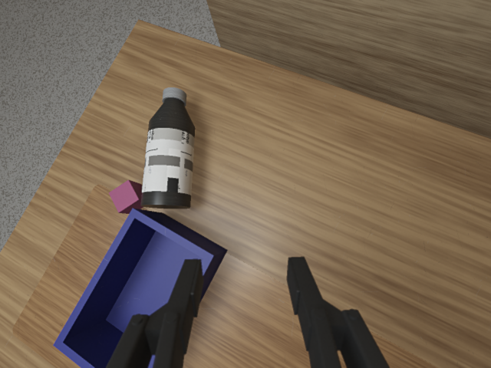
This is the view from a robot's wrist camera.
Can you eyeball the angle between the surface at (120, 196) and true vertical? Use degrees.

90

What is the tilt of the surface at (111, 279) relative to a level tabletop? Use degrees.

90

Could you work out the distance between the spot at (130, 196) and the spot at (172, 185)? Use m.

0.067

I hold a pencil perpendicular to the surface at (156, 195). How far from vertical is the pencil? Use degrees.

3

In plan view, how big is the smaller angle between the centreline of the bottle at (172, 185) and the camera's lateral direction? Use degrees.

89

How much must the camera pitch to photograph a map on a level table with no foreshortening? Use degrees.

13

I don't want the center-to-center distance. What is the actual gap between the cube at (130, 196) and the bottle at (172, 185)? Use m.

0.007

